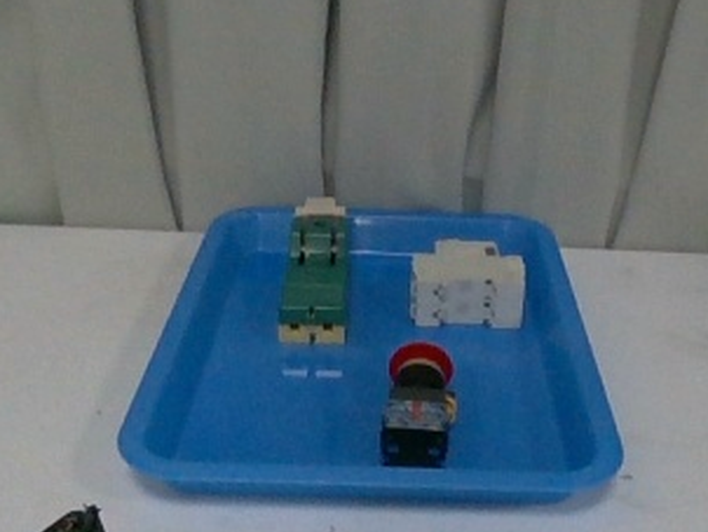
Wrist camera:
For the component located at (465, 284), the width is 0.074 m.
